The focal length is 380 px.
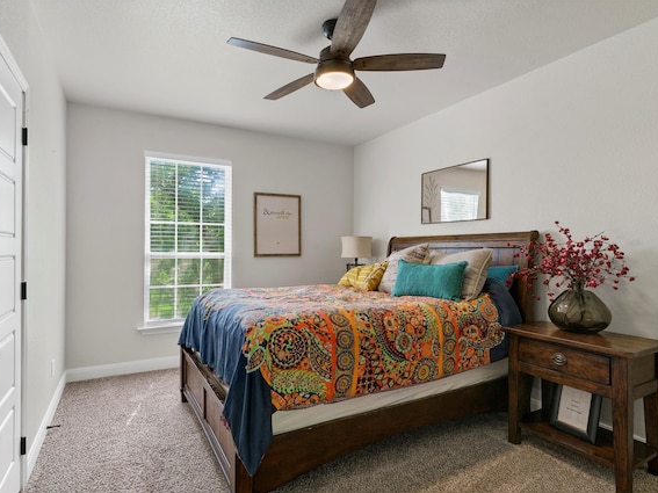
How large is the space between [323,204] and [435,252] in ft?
5.97

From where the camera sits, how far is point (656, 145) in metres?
2.40

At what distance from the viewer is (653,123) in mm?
2409

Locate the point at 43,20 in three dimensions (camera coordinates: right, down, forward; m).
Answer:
(-1.78, -1.41, 2.32)

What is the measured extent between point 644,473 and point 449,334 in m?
1.27

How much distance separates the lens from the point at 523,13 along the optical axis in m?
2.31

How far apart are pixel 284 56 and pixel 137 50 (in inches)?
47.6

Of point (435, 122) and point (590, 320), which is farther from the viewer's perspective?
point (435, 122)

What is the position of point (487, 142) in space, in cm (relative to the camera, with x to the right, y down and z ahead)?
(140, -92, 342)

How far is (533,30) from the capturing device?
2498 mm

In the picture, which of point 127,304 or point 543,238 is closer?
point 543,238

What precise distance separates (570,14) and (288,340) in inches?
99.6

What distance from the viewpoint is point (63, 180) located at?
3339 mm

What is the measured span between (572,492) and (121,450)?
2556 mm

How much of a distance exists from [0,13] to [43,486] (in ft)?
7.54

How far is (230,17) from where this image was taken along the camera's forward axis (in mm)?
2311

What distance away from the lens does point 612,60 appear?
260cm

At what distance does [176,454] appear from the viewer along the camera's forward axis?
7.48ft

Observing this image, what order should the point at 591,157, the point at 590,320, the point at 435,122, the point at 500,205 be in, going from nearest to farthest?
the point at 590,320 < the point at 591,157 < the point at 500,205 < the point at 435,122

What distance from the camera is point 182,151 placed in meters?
4.10

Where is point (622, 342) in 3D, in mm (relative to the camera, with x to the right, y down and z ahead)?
(1616, 531, 2158)

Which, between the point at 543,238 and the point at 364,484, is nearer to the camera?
the point at 364,484

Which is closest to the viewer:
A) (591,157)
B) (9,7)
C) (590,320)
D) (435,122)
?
(9,7)
